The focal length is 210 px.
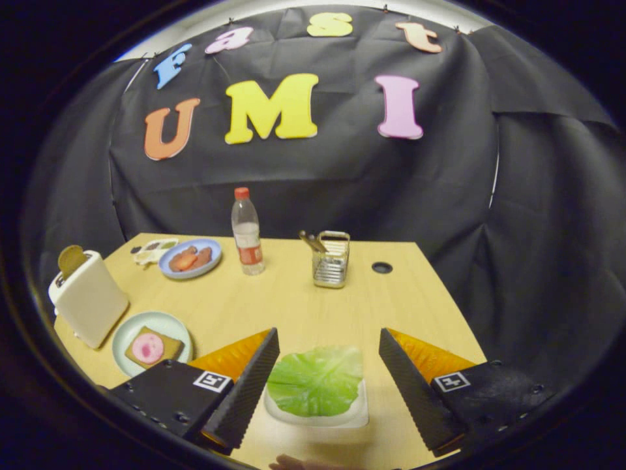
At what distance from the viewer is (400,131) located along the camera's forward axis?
60.0 centimetres

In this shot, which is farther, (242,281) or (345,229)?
(345,229)

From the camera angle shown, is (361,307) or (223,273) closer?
(361,307)

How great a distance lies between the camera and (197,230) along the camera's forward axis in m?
0.83

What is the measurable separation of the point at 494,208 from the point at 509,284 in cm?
35.2

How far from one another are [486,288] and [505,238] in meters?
0.25

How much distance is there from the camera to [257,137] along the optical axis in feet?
2.22

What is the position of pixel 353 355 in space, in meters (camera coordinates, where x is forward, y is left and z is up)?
(0.265, -0.057, -0.210)

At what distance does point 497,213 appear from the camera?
574 mm

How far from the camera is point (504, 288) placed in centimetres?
49.5

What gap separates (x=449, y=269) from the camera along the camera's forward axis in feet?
2.56

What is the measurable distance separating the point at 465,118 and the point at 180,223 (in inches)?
50.96

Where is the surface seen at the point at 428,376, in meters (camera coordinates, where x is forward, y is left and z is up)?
(0.067, -0.054, -0.080)

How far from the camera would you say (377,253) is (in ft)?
1.92

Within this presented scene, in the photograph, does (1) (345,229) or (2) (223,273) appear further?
(1) (345,229)

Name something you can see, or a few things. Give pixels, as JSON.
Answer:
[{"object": "toaster", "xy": [89, 296]}, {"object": "bread", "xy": [156, 346]}, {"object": "leafy greens", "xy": [316, 380]}]

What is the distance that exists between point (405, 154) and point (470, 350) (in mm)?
703

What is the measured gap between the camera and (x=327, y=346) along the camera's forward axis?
29.0 centimetres
